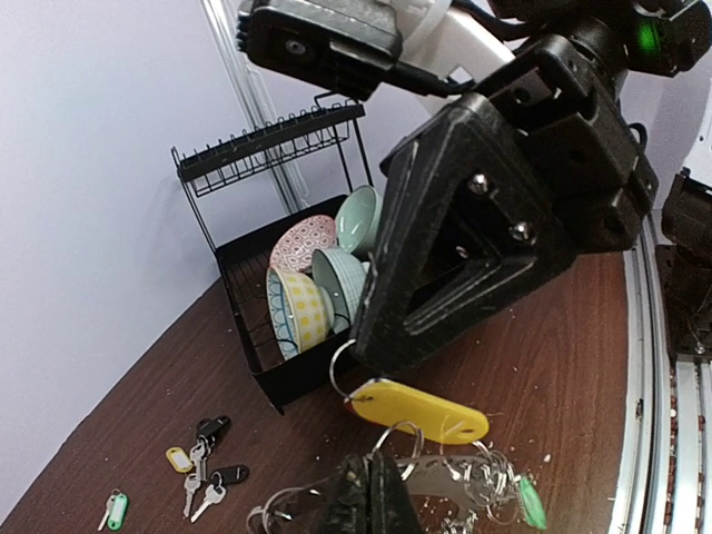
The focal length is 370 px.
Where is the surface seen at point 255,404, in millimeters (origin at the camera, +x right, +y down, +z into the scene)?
(-135, 152, 423)

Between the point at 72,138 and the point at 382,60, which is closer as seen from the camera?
the point at 382,60

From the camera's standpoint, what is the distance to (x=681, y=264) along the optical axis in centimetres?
31.1

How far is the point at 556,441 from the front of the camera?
27.9 cm

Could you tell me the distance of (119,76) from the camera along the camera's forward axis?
1.608ft

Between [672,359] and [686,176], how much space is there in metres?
0.19

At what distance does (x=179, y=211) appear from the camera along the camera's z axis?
0.64 m

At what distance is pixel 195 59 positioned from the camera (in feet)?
2.01

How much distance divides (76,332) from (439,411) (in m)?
0.62

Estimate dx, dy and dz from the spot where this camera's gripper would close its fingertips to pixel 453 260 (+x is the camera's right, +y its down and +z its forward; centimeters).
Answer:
(3.2, -5.9, 4.6)

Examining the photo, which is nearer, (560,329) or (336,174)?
(560,329)

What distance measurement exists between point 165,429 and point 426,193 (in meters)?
0.48

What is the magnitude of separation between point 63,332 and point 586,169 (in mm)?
669

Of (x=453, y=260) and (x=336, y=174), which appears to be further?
(x=336, y=174)

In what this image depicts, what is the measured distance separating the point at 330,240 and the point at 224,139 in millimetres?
358

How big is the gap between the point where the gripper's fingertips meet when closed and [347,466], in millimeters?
13

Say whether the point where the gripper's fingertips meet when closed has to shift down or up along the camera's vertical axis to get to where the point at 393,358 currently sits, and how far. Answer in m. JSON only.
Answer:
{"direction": "up", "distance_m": 0.029}

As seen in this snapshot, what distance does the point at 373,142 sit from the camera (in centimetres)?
68.5

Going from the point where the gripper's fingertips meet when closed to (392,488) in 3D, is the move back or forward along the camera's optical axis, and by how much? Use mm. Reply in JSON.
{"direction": "back", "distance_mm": 20}

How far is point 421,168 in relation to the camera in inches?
4.24

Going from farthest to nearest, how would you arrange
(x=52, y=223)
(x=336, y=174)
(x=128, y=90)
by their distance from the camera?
(x=336, y=174) > (x=128, y=90) > (x=52, y=223)

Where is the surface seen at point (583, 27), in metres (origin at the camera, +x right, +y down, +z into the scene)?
(0.101, -0.117, 0.127)

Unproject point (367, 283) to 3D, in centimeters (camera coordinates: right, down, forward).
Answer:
(0.0, 0.1, 11.6)

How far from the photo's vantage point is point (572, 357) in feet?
1.12

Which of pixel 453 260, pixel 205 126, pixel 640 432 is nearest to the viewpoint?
pixel 453 260

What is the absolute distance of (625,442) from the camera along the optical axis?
25.1 cm

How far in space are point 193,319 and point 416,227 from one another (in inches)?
24.27
